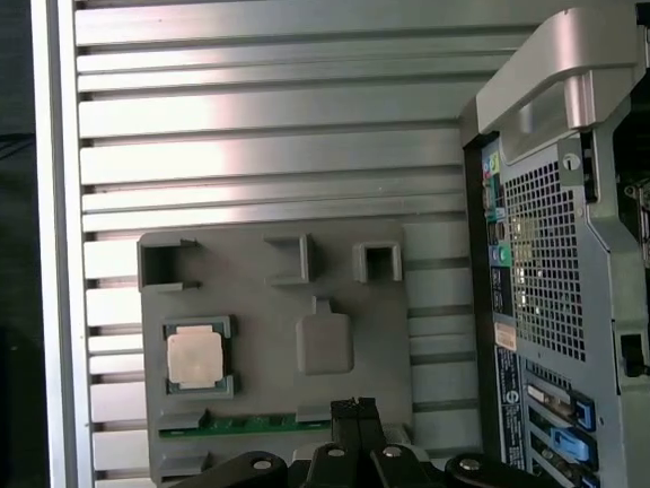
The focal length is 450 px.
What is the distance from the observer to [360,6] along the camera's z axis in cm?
38.6

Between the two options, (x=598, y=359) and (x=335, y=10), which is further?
(x=335, y=10)

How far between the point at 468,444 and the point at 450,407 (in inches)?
1.37

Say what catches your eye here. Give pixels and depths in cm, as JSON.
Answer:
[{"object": "grey tray", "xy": [341, 276], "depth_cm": 37.2}, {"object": "green memory strip", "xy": [249, 425], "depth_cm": 35.0}, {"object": "cpu", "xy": [198, 355], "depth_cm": 35.2}]

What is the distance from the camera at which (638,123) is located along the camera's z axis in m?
0.361

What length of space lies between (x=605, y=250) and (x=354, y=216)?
20.3cm

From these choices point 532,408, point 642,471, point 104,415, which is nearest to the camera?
point 642,471

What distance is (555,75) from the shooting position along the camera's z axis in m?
0.221

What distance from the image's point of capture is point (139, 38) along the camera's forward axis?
1.259 ft

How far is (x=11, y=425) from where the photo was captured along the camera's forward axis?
3.916ft

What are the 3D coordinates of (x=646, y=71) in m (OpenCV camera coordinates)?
(0.156, -0.084, 0.214)

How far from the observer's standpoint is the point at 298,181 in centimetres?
38.1

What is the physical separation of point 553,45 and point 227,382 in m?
0.313

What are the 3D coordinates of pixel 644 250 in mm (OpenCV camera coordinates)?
(258, 5, 356)

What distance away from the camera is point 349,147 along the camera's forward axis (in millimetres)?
381

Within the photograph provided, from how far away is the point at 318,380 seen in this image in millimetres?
368

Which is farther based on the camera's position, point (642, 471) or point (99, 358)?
point (99, 358)

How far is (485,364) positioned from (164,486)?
269 millimetres
